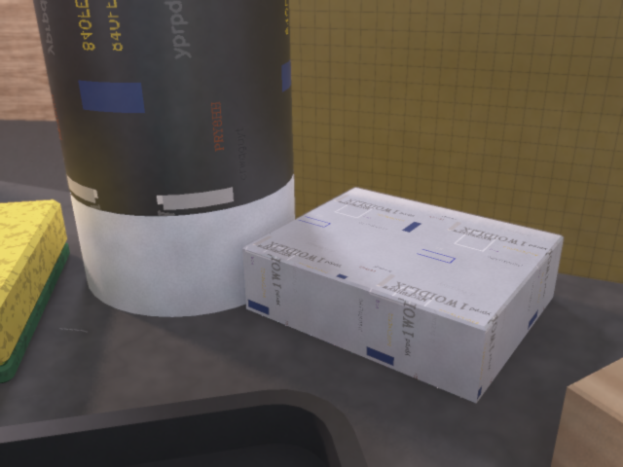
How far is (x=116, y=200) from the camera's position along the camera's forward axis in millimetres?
204

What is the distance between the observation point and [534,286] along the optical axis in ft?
0.655

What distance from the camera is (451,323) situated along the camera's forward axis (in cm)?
17.1

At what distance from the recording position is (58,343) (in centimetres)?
20.6

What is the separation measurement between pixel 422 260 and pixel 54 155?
3173mm

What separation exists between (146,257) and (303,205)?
0.482 metres

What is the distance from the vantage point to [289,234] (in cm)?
22.1

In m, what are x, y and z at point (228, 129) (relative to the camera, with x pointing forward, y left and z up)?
(0.199, 0.027, 0.034)

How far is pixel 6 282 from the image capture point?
0.633ft

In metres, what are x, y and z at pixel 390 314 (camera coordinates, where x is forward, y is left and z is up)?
(0.183, -0.024, -0.025)

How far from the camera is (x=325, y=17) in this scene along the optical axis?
59.4cm

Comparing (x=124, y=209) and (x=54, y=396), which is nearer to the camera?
(x=54, y=396)

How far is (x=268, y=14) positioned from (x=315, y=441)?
0.133 m

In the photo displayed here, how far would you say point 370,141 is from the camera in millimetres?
626

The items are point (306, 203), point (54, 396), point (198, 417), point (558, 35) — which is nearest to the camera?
point (198, 417)

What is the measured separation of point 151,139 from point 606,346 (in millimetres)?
164

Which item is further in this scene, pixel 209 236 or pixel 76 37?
pixel 209 236
